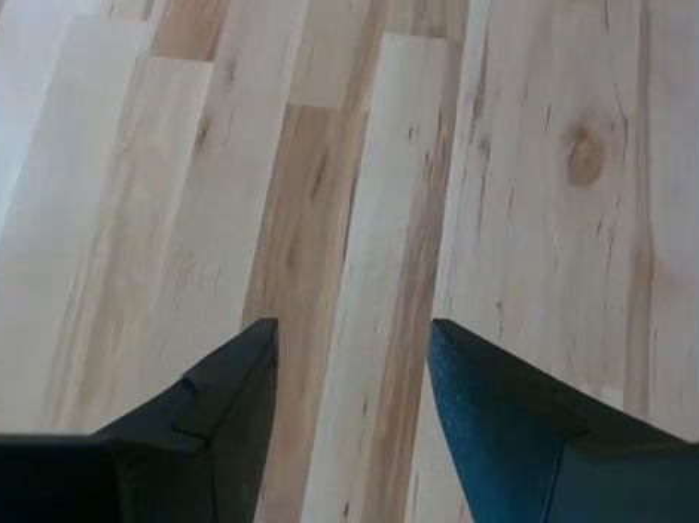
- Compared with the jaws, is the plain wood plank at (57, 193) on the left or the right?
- I'd say left.
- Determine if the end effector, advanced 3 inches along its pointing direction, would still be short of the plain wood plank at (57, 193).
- Yes
